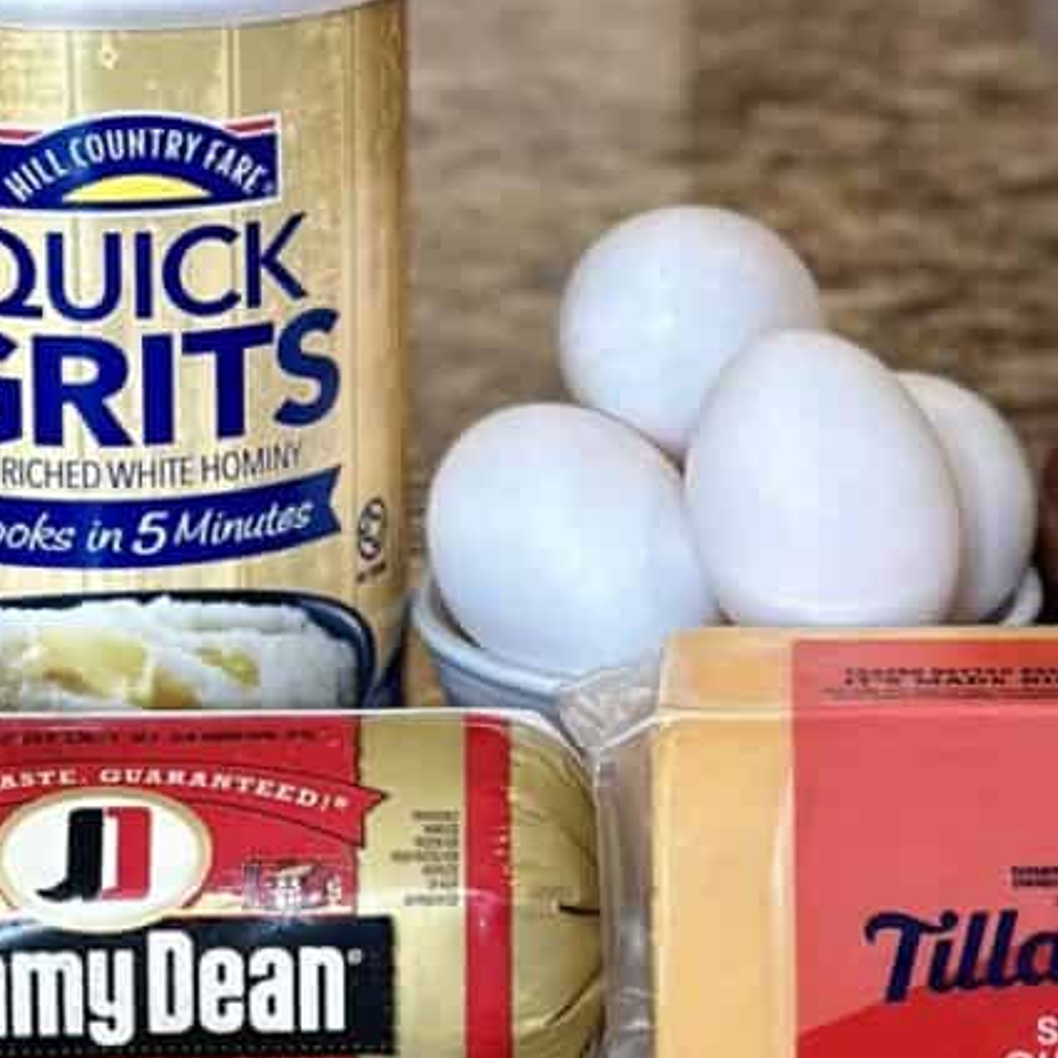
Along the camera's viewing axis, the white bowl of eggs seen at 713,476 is forty inches out.
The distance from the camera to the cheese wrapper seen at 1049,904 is thirty-eight inches.
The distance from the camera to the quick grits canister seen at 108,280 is thirty-nine inches.
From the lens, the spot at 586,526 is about forty-one inches away.
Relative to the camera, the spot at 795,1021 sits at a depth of thirty-eight inches.
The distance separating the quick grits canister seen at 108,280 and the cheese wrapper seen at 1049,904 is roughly seven inches.
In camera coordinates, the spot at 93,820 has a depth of thirty-eight inches.
